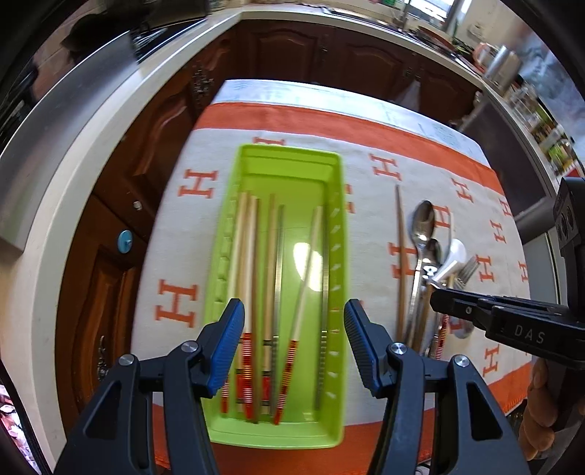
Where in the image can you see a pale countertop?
[55, 205]

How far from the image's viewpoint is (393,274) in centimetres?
24.2

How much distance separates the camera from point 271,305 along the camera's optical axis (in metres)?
0.21

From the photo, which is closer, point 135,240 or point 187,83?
point 135,240

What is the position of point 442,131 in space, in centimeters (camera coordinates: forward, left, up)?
(38.7, -35.6, 27.5)

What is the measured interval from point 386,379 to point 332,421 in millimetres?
138

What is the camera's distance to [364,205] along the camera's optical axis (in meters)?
0.27

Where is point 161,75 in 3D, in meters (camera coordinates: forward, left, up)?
(0.240, 0.214, 0.284)

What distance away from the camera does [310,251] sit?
0.24 m

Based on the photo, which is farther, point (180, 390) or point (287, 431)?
point (287, 431)

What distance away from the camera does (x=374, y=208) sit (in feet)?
0.89

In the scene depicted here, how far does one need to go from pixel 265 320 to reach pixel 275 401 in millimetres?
83

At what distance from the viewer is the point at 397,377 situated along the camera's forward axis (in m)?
0.06

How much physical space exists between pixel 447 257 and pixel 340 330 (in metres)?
0.20

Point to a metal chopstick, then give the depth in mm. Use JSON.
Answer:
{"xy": [280, 256], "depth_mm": 234}

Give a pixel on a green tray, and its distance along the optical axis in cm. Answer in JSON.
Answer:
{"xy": [289, 157], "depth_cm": 24.4}

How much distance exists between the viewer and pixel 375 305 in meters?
0.23

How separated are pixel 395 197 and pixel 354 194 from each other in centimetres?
6.4

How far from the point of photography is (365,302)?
227mm

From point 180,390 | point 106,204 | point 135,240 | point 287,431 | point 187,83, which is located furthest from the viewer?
point 187,83
